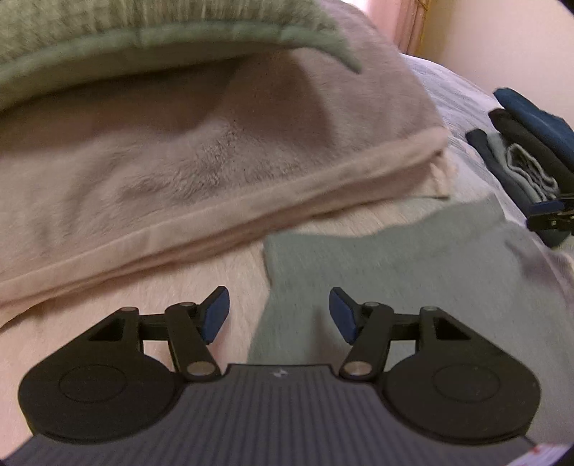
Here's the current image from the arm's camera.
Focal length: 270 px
**How much more distant than pixel column 385, row 343 is pixel column 413, row 47 (m)?**
1.102

**Estimate how far from the lens pixel column 413, row 106 is. (Unit: m)**
0.242

**please estimate depth for pixel column 306, row 53
(Unit: m)**
0.190

**For this image, determine the depth of pixel column 212, row 364. (Unit: m)**
0.063

**What depth would a depth sensor at the camera report for pixel column 254, row 226 (m)?**
0.221

**Tell me the distance from the camera to pixel column 288, row 322. (Unit: m)**
0.198

